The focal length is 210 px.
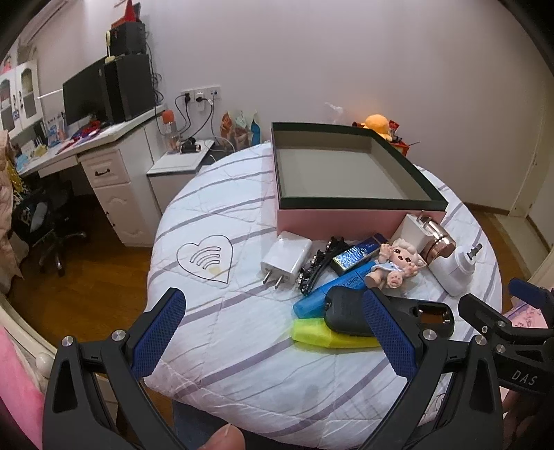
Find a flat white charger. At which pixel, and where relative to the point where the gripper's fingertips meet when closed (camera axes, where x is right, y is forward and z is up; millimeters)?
(286, 261), offset (14, 74, 2)

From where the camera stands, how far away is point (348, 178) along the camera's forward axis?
35.0 cm

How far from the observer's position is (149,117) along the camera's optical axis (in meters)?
0.920

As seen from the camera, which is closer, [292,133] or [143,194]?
[292,133]

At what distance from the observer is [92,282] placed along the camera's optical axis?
0.950 m

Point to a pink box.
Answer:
(332,221)

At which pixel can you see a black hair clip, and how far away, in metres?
(316, 270), 0.200 metres

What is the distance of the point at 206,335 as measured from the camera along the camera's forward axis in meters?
0.163

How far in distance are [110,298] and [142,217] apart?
1.673ft

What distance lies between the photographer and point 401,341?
6.4 centimetres

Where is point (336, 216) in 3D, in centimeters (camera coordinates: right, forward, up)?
(7.0, 22.6, 1.2)

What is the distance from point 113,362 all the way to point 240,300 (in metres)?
0.148

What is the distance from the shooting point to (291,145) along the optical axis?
44.2 centimetres

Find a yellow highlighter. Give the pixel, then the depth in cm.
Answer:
(322, 333), 15.2 cm

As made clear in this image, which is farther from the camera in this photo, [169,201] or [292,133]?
[169,201]

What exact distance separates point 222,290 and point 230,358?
0.069m

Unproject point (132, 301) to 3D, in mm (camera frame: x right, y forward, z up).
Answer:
(-733, 902, -388)

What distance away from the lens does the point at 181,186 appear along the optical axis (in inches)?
41.09

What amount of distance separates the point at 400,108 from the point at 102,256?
2.185 meters

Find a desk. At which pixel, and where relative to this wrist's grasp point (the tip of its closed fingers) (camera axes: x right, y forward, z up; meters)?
(104,152), offset (-0.769, 0.580, 0.383)

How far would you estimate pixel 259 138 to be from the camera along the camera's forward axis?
1.112 meters

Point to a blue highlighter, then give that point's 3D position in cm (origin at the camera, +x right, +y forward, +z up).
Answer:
(314, 302), at (3.7, 17.5, -6.5)
